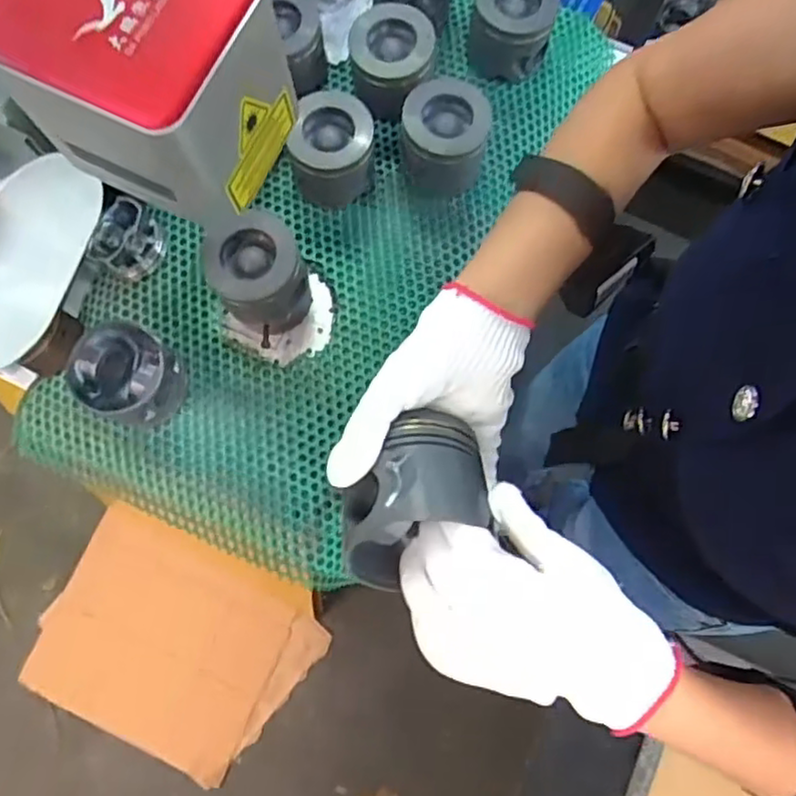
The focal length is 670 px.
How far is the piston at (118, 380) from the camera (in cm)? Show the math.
Edges: (78, 340), (176, 410)
Actual size: about 11.8 cm
Size in pixels = sqrt((176 - 78)^2 + (410 - 340)^2) = 120 px
Depth = focal length * actual size / size in pixels = 670 * 11.8 / 120 = 65.9 cm
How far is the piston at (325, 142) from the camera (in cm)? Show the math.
Edges: (330, 89), (330, 208)
Actual size: about 12.4 cm
Size in pixels = 208 - 89 = 119 px
Depth = focal length * actual size / size in pixels = 670 * 12.4 / 119 = 69.8 cm
